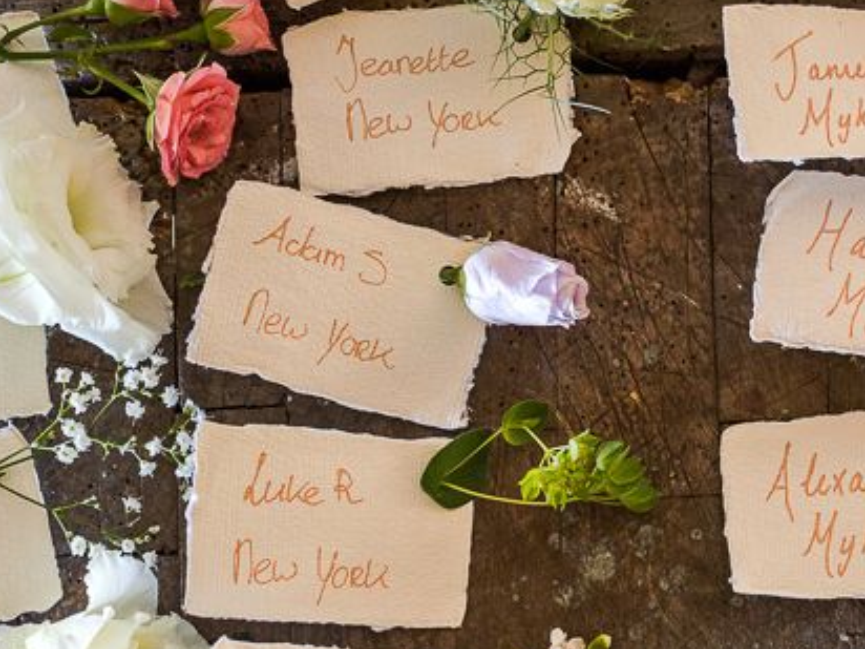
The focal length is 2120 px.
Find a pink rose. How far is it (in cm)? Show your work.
Location: (194, 122)
Edge pixels: (173, 185), (211, 66)
Span in the image = √((211 - 173)² + (185 - 66)²) = 125 px
Actual span ≈ 3.6 cm
Depth = focal length · actual span / span in the image = 2120 · 3.6 / 125 = 61.1 cm
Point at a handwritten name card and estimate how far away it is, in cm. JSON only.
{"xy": [861, 85], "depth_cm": 63.5}
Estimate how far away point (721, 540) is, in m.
0.632
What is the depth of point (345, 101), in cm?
63.0
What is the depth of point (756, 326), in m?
0.629
